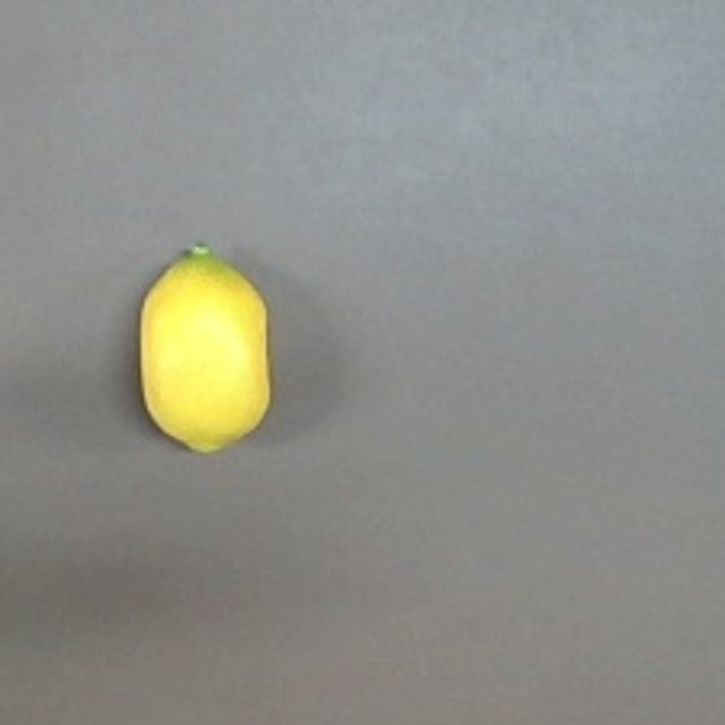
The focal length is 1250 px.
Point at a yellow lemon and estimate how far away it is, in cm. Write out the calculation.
Position in the image: (206, 315)
Endpoints: (205, 248), (205, 450)
Size in pixels = 450 - 248 = 202 px
Actual size ≈ 9.0 cm
Distance from the camera = focal length × actual size / size in pixels = 1250 × 9.0 / 202 = 55.7 cm
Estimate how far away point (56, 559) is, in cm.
61.8
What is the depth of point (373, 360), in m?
0.595
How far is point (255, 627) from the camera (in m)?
0.623
